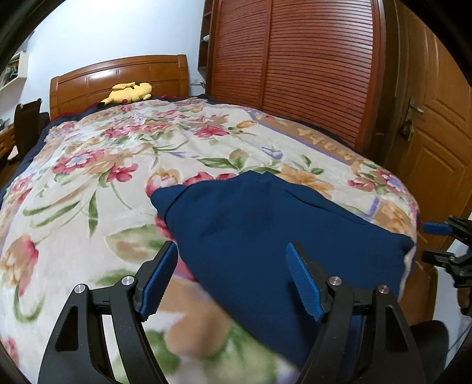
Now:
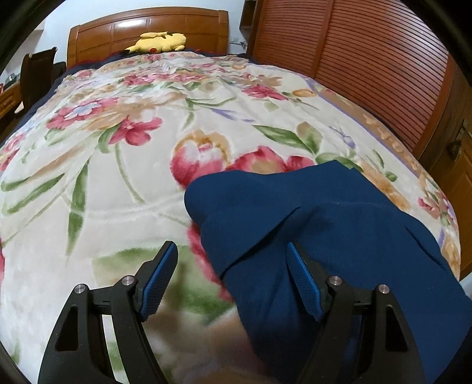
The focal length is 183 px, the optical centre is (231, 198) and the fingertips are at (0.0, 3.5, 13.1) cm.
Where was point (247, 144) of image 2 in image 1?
[191, 172]
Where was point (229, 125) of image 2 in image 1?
[181, 162]
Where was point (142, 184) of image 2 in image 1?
[130, 200]
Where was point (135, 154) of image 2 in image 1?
[124, 186]
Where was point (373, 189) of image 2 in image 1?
[278, 181]
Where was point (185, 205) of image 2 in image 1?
[153, 205]
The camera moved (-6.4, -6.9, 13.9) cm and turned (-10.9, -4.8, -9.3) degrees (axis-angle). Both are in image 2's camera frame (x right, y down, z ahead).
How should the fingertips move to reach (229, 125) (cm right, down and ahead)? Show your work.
Match in image 1: (181, 162)
Lens distortion: too large to triangulate
Depth: about 28.7 cm
Right of the camera: about -0.2 cm
Down from the camera: about -12.2 cm
From the fingertips = (right, down, depth) - fingertips = (-0.2, -12.2, 28.7) - (0.0, 3.5, 13.1) = (-0.2, -15.7, 15.6) cm
If I closed now, would that point be between the fingertips? no
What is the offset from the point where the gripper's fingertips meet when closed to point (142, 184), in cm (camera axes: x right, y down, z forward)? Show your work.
Match in image 1: (130, 200)
Lens distortion: significant, but it mostly cancels in the depth
Corrected for the turn = (130, 200) rotated by (10.9, 4.8, 9.3) degrees = (151, 151)
Parallax in y = 151 - 184 = -33 px
Pixels from centre = 151 - 198 = -47 px
Depth = (focal length * move down - pixels from centre * move ahead) / parallax = (183 * (-6.9) - (-47) * 13.9) / (-33) = (-1262.7 - (-653.3)) / (-33) = -609.4 / (-33) = 18.5 cm
Right of the camera: about -9.8 cm
Down from the camera: about -1.6 cm
From the fingertips = (right, down, depth) - fingertips = (-9.8, -1.6, 18.5) - (0.0, 3.5, 13.1) = (-9.8, -5.1, 5.4) cm
If I closed now, would that point be between the fingertips? no
